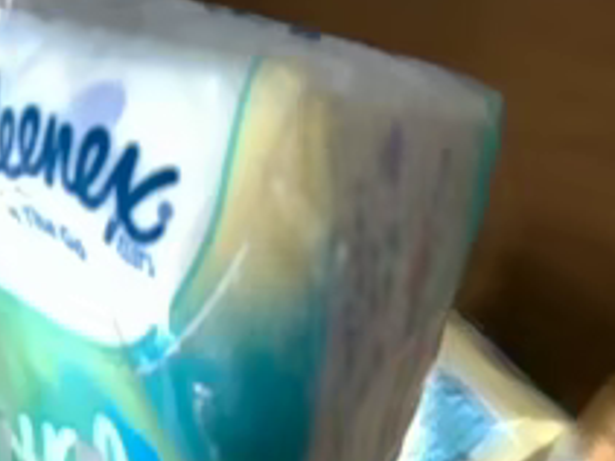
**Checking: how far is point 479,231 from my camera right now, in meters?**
0.476 meters.

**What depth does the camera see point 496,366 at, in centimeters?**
37.8 centimeters.

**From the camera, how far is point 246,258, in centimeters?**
7.0 centimeters.

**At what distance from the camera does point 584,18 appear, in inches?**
17.7 inches.

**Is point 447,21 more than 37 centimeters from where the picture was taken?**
Yes.

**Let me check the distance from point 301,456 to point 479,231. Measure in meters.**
0.412 meters.

